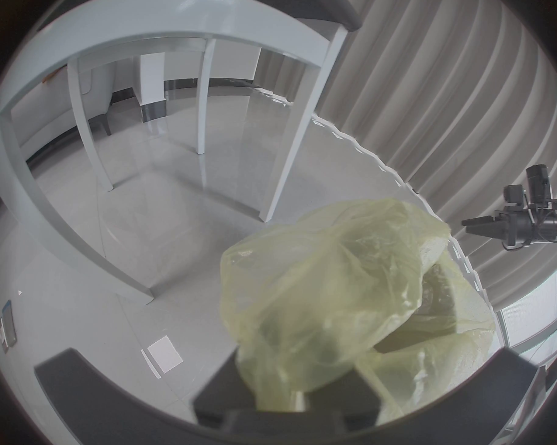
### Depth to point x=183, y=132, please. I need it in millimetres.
593 mm

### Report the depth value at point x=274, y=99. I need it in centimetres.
136.6 cm

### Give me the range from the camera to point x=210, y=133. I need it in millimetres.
635 mm

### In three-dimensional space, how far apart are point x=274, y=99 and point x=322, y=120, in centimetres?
57.8 cm

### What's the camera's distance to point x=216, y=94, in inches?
42.5 in

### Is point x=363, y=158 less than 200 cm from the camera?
yes

